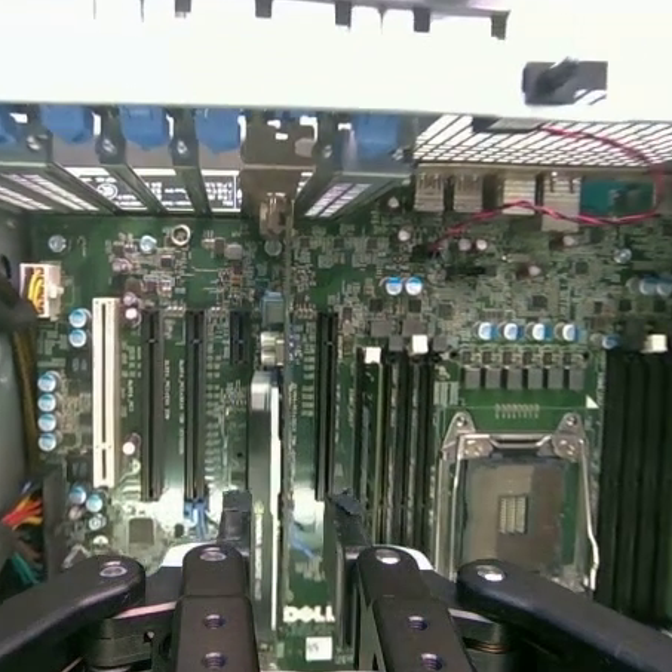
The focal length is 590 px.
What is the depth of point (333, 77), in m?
0.121
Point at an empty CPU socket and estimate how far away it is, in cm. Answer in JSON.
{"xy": [512, 509], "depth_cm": 28.1}
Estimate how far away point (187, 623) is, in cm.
8.2
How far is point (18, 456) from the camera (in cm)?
26.4
